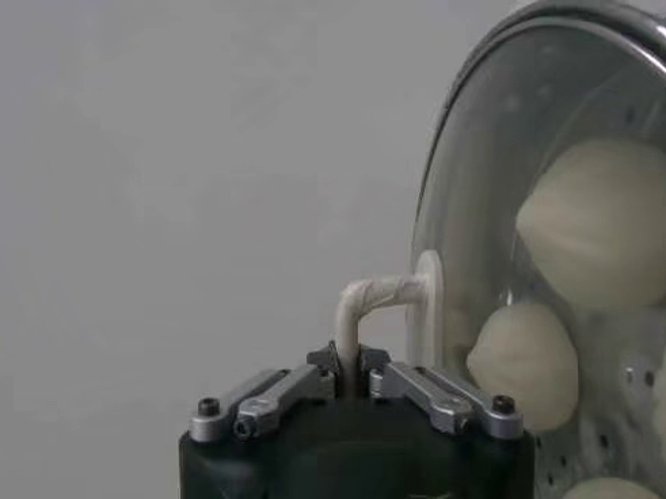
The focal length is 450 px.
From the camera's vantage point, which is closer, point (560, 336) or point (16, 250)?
point (560, 336)

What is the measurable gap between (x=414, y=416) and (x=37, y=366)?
46.8 centimetres

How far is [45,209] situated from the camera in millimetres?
468

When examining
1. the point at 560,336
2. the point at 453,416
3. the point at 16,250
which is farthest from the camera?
the point at 16,250

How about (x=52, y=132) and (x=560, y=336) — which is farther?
(x=52, y=132)

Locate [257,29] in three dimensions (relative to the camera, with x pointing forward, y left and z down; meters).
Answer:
(0.503, 0.086, -0.250)

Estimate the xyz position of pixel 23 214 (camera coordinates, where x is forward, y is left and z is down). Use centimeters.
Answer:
(46.4, 33.1, -3.7)

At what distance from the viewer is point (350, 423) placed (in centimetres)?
15.5

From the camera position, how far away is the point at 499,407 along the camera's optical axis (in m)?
0.153

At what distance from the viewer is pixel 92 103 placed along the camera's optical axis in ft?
1.563

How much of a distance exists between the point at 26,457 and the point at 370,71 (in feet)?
1.873

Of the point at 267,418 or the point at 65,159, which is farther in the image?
the point at 65,159

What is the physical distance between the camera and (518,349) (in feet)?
0.799

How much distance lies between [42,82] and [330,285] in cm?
38.3

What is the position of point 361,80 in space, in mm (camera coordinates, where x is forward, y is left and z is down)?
(516, -32, -195)

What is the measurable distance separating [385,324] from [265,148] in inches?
9.58

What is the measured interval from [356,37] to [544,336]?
0.410 metres

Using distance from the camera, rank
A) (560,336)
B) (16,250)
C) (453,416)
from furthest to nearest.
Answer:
(16,250) > (560,336) > (453,416)

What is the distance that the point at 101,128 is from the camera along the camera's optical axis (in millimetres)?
477

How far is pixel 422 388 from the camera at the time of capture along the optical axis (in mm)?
166

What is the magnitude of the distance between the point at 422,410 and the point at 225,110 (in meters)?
0.424

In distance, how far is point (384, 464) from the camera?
0.131m

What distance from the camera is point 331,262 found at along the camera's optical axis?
0.508 m
